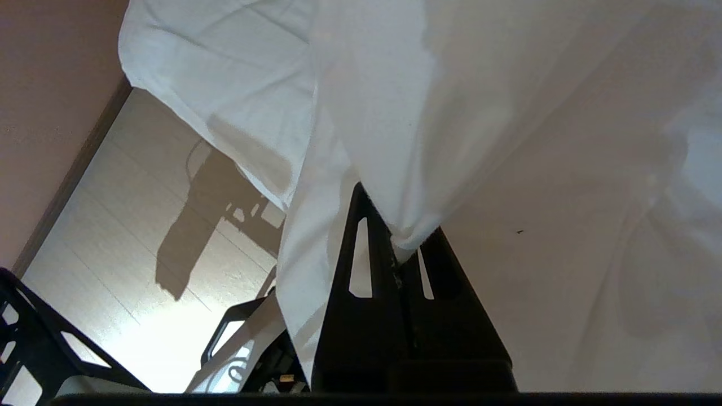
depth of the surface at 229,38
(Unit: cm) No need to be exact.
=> approx. 39 centimetres
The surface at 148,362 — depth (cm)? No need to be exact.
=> approx. 119 centimetres
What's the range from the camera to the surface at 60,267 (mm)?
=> approx. 1403 millimetres
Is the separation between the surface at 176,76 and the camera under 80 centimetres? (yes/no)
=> yes
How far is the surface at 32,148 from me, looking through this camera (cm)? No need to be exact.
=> approx. 122 centimetres
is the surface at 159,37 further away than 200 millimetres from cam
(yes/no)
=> yes
